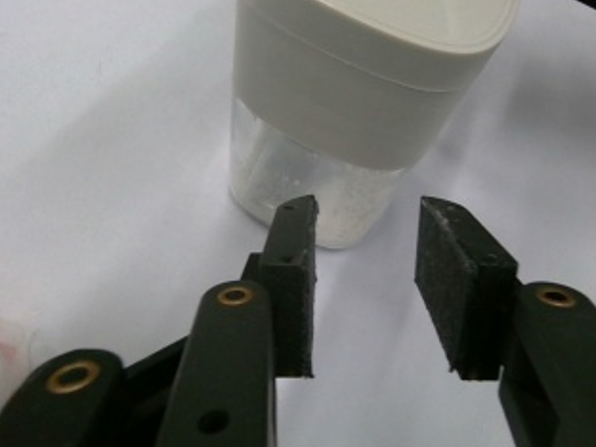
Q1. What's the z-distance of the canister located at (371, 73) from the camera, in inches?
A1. That's 4.0 in.

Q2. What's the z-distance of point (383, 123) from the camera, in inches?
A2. That's 4.5 in.

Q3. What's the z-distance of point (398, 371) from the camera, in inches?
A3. That's 6.7 in.

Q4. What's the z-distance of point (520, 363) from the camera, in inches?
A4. That's 2.7 in.

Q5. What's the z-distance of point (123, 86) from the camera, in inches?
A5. That's 8.6 in.

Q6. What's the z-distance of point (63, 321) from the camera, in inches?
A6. That's 6.3 in.

